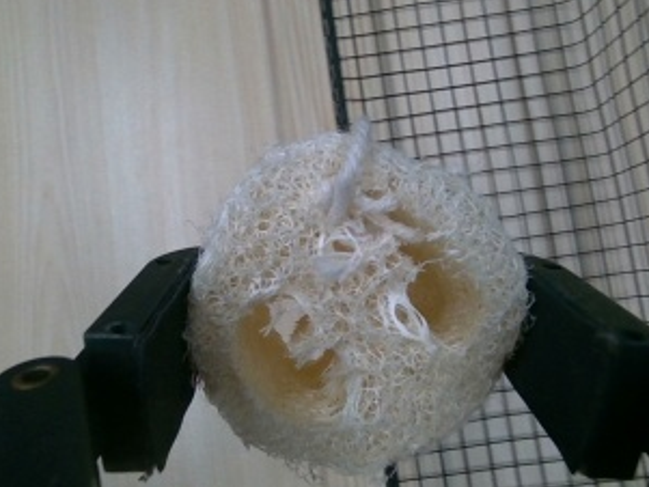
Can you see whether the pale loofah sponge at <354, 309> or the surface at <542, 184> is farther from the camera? The surface at <542, 184>
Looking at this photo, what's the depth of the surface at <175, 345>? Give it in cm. Approx. 7.5 cm
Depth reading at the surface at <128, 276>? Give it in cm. Approx. 26.2 cm
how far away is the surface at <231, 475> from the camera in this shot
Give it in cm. Approx. 25.1 cm
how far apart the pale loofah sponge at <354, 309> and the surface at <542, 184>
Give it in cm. Approx. 22.8 cm
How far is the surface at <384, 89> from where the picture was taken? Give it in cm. Approx. 27.0 cm
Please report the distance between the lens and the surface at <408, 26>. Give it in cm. Approx. 27.3 cm
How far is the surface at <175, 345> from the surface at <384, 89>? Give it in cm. Approx. 22.9 cm
